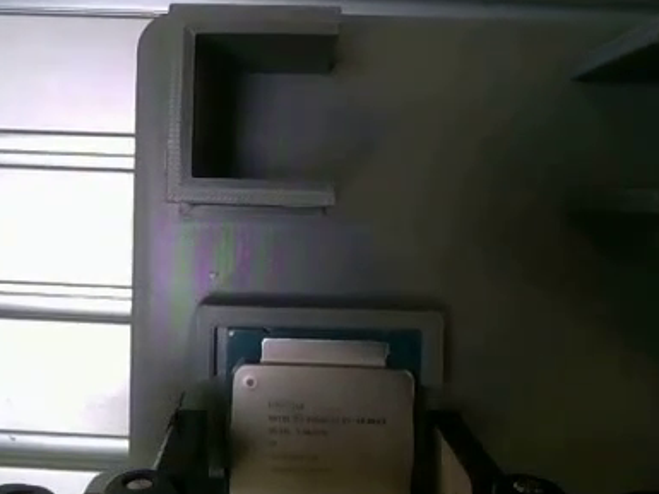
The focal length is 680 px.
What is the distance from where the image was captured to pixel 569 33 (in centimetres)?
17.0

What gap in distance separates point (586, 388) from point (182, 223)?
0.109 meters

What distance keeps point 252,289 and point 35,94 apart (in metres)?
0.076

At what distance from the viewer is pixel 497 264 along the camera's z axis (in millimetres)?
172

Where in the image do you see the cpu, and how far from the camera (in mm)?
(320, 445), 157 mm

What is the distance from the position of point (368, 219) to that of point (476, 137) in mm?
33

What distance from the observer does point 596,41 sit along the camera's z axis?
17.1 cm

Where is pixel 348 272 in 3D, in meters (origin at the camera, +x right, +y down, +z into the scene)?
(0.004, 0.006, 0.169)

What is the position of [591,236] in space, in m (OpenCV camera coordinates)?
(0.064, -0.003, 0.173)

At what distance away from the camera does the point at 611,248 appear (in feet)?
0.569

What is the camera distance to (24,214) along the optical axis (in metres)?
0.170

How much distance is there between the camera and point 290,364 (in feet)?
0.514

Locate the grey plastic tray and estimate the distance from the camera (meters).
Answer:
(279, 236), 0.167 meters

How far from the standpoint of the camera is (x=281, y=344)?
0.157 metres

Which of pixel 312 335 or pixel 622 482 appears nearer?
pixel 312 335

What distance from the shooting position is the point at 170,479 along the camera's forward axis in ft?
0.362

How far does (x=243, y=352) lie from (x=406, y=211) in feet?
0.173

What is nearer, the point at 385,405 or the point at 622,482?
the point at 385,405
